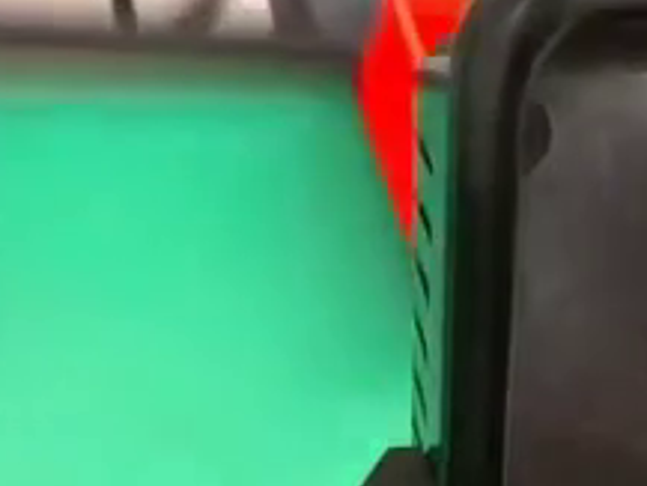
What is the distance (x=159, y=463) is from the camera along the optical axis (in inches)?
14.32

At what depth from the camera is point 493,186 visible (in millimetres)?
73

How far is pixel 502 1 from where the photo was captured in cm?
7.2

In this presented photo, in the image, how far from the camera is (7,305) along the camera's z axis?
364mm

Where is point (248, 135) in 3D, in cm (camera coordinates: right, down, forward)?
(-3.4, -4.8, 45.3)

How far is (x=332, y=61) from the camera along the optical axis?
48.3cm

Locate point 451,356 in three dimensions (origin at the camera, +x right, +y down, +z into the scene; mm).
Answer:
(10, 9, 77)

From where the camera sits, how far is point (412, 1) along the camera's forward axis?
0.446 meters

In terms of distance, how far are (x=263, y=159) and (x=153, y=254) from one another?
0.255 ft

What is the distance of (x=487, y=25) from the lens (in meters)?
0.073

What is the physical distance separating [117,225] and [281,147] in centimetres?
9.4

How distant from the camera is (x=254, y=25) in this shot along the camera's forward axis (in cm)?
46.4

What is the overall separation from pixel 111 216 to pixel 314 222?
9.5 cm

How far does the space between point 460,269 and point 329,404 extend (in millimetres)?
343

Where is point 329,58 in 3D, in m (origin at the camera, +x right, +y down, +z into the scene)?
(0.003, -0.089, 0.481)

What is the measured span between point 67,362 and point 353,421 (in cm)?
12.4

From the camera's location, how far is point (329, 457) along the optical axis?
39.9 cm

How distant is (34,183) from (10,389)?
8.7 centimetres
